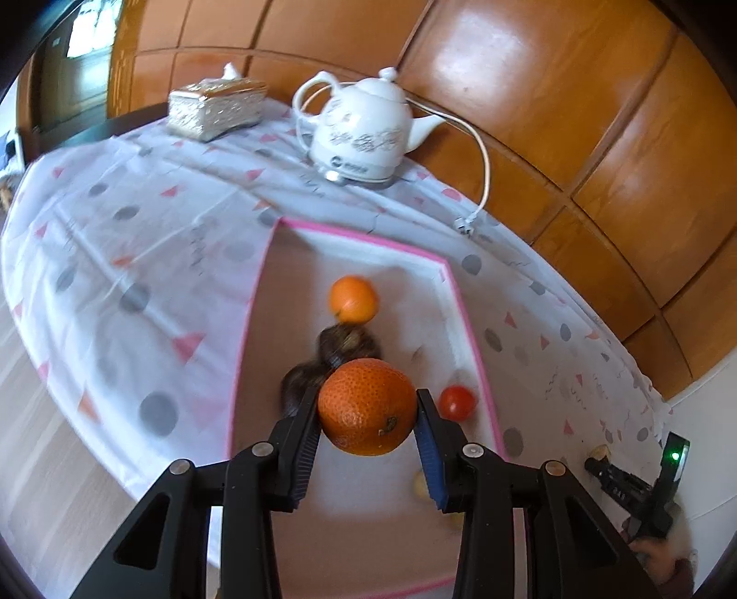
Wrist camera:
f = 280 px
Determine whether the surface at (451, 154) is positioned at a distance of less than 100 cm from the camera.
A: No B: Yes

B

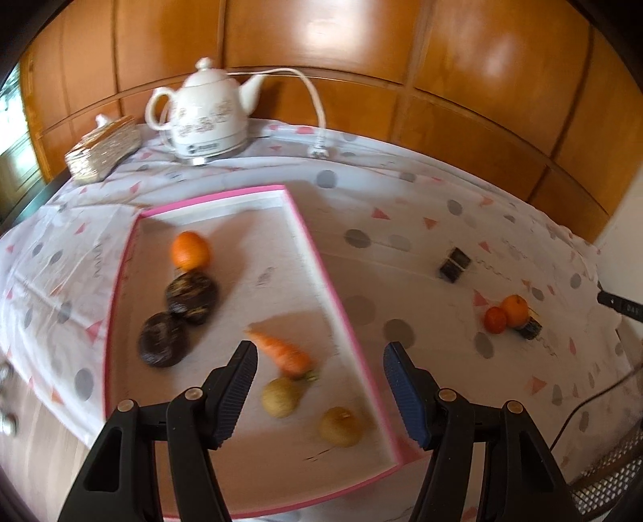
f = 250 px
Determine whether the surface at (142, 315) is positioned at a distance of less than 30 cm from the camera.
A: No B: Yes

B

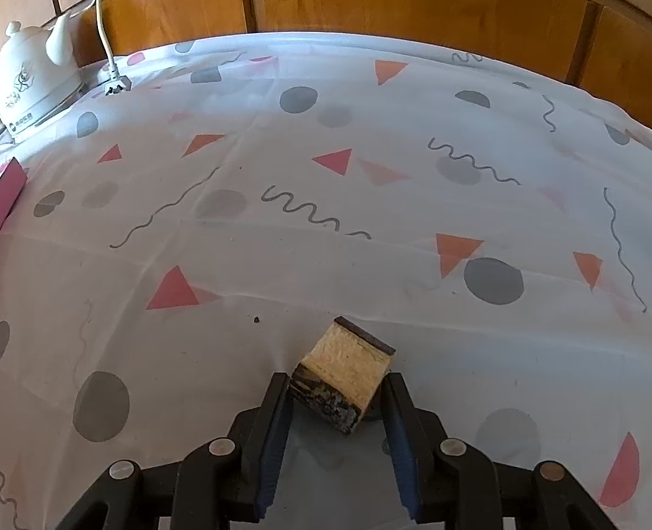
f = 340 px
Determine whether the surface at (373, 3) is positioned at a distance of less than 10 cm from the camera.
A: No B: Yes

A

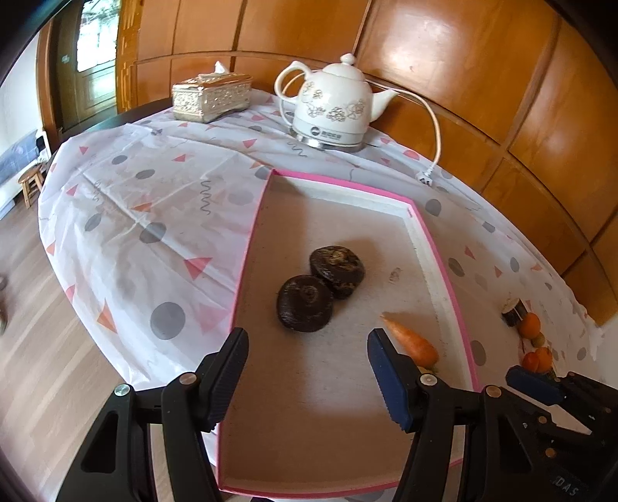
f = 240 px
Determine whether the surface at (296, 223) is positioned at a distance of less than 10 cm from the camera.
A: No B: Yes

A

